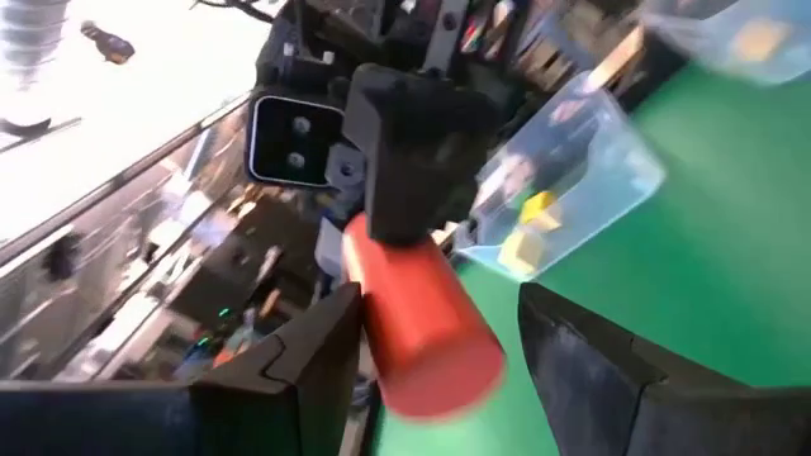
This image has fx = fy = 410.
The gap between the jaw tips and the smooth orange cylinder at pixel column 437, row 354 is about 0.02 m.
